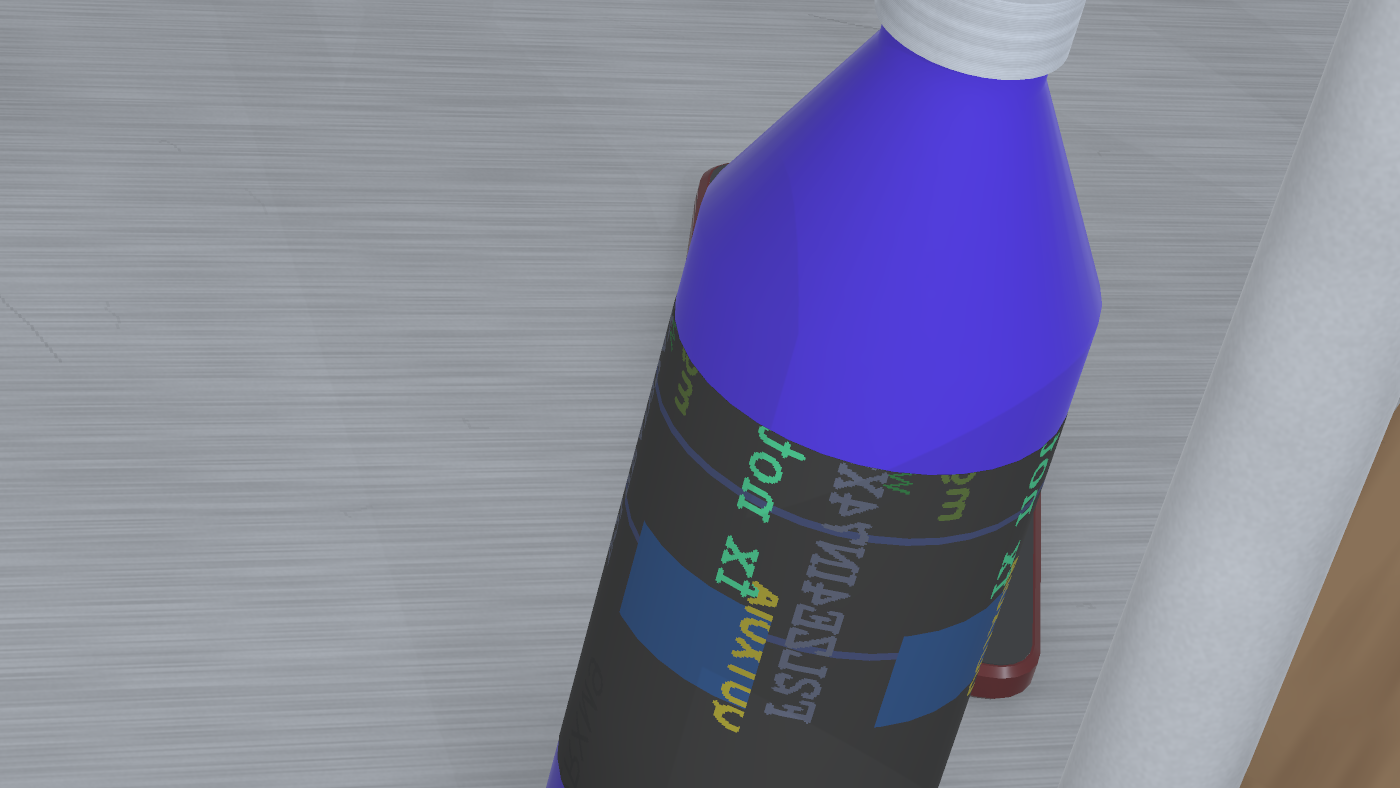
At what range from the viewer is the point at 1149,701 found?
1.338 ft

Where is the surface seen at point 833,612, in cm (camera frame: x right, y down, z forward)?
(2.1, 3.4, 58.3)

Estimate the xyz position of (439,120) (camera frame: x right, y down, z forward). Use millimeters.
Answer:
(-57, -60, 824)

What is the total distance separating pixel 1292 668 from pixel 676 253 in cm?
37.9

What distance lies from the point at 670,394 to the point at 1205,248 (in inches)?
11.55

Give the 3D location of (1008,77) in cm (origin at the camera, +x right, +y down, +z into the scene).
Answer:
(4.5, -4.6, 54.7)

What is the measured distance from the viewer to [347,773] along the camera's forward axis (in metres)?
0.65

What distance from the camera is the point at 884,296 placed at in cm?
55.5

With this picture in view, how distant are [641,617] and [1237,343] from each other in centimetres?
22.9

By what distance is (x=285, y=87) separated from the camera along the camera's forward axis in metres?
0.82

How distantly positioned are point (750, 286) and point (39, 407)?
199 mm

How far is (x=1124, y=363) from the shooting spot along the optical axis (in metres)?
0.81

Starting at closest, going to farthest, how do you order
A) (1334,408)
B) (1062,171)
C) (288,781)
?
1. (1334,408)
2. (1062,171)
3. (288,781)

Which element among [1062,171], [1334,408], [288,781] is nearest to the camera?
[1334,408]

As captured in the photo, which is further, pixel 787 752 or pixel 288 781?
pixel 288 781

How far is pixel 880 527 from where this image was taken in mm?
573

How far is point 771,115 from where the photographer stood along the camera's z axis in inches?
33.74

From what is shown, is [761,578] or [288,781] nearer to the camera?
[761,578]

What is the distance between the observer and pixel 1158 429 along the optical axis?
78.9cm

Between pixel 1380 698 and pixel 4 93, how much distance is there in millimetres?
436

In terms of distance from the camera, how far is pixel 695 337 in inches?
22.70

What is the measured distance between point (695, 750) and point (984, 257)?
0.330 feet
